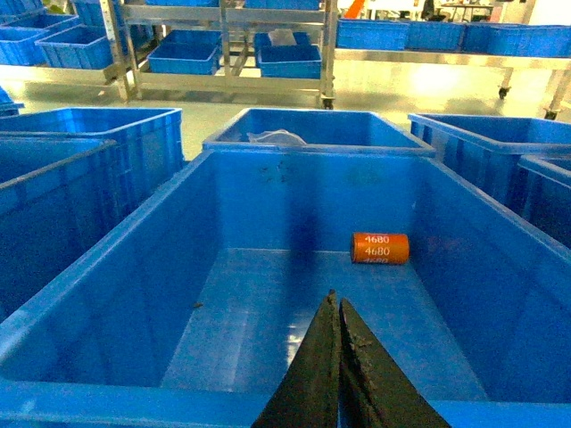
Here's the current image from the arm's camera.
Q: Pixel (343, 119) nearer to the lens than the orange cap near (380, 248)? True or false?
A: False
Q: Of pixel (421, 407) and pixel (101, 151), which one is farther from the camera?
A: Pixel (101, 151)
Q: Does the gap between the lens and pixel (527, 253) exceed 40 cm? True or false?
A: False
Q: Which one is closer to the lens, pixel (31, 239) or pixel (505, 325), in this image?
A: Pixel (505, 325)
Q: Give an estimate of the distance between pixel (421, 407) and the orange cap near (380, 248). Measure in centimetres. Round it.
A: Approx. 46 cm
